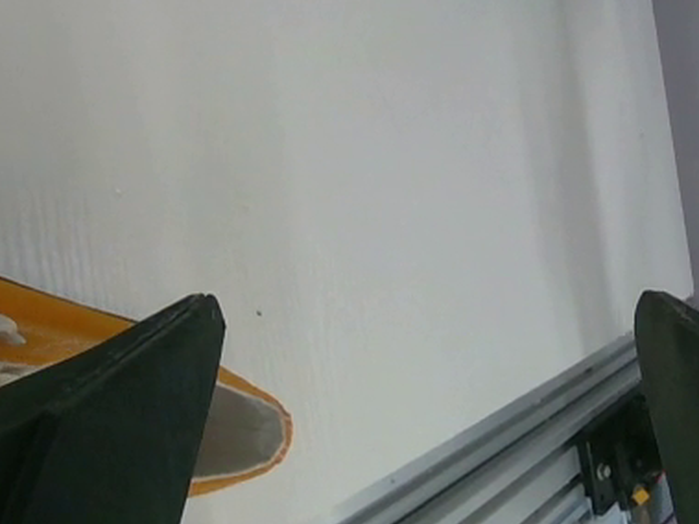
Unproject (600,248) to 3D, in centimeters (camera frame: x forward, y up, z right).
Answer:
(62.9, 1.2, 22.5)

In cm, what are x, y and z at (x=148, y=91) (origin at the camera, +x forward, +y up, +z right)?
(31.1, 7.3, -8.5)

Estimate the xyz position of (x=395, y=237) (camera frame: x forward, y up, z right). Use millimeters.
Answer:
(423, 15, 28)

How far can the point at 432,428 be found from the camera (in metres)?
0.437

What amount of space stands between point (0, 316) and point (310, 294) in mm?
188

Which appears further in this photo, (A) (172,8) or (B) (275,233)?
(B) (275,233)

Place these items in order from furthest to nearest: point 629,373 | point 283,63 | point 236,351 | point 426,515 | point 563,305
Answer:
point 629,373
point 563,305
point 426,515
point 283,63
point 236,351

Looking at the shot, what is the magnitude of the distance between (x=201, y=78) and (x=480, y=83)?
0.239m

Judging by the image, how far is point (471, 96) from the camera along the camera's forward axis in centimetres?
49.3

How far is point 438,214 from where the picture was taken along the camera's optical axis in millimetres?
454

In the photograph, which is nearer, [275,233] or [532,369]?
[275,233]

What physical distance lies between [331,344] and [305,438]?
49 mm

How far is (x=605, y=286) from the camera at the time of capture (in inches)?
24.92

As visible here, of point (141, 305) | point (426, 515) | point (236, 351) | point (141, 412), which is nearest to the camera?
point (141, 412)

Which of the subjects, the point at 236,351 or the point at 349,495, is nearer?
the point at 236,351

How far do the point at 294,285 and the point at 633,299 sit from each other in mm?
437

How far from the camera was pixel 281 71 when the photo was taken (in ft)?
1.201

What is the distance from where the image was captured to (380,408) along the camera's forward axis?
0.405 meters

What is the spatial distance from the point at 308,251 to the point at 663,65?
0.678 m

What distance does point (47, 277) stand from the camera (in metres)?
0.277

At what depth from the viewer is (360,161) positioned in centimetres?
40.6

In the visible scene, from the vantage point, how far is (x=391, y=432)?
410 millimetres

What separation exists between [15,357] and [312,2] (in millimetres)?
257
